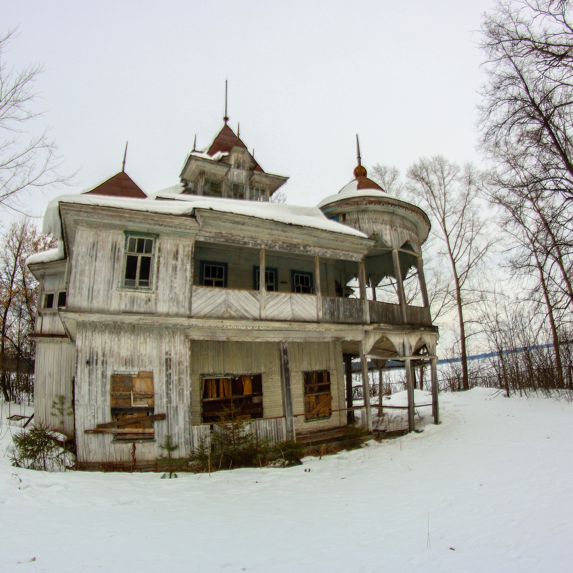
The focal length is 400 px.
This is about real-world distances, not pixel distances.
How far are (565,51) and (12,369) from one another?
3339 cm

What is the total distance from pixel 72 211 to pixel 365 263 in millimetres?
12803

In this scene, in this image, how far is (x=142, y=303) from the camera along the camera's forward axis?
11289 millimetres

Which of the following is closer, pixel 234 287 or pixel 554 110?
pixel 554 110

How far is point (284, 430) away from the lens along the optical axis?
1251cm

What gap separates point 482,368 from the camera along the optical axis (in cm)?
2650

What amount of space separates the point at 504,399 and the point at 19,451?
19538mm

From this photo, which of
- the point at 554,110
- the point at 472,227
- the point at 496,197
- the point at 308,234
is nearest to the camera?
the point at 554,110

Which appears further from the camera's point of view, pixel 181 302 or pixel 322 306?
pixel 322 306

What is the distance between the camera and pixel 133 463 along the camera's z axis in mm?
10248

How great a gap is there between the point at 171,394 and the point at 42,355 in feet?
30.6

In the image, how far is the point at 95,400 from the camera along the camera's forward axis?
10.4 m

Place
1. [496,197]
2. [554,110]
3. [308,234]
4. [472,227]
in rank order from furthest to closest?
1. [472,227]
2. [496,197]
3. [308,234]
4. [554,110]

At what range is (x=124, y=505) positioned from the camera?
7219 millimetres

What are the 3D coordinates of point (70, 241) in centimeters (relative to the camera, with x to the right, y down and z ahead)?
(-716, -150, 1307)

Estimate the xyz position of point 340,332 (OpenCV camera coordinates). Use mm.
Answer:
(1917, 1630, 14184)

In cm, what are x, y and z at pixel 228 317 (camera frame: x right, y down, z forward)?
(-177, 95, 1218)

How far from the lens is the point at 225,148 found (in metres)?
19.1

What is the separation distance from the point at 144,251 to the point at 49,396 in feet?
29.3

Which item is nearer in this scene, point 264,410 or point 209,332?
point 209,332

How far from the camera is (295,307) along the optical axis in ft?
44.0

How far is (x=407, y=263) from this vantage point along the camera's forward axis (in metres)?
18.9

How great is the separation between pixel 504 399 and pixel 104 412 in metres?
17.9
